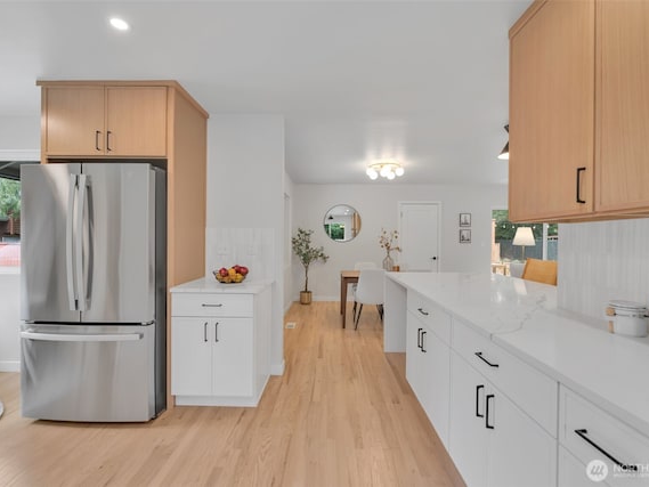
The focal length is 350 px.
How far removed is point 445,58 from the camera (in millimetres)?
2098

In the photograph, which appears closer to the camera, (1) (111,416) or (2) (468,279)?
(1) (111,416)

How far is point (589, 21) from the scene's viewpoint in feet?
4.08

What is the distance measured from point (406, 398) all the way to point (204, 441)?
1456 millimetres

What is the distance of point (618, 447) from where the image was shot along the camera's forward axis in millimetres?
728

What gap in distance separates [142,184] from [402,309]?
8.79ft

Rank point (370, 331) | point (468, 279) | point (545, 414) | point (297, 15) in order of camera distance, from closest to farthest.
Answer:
point (545, 414)
point (297, 15)
point (468, 279)
point (370, 331)

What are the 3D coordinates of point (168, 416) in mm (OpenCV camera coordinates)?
(-1077, 1195, 2392)

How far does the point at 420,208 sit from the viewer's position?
270 inches

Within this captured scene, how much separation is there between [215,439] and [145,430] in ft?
1.62

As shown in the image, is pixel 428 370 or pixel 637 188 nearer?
pixel 637 188

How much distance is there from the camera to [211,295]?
2447mm

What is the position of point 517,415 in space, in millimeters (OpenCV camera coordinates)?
(617, 551, 1104)

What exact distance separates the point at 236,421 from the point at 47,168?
2.08 m

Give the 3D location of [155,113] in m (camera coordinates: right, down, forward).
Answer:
(-1.20, -0.92, 2.46)

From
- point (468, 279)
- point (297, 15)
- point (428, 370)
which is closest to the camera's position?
point (297, 15)

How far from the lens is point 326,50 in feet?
6.63

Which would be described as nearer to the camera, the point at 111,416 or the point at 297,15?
the point at 297,15

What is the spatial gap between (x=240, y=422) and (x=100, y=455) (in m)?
0.78

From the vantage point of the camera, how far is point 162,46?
2003 millimetres

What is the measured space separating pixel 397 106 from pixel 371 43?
3.19 ft

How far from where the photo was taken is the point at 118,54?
2098 millimetres

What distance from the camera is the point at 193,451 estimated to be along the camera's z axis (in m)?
2.00
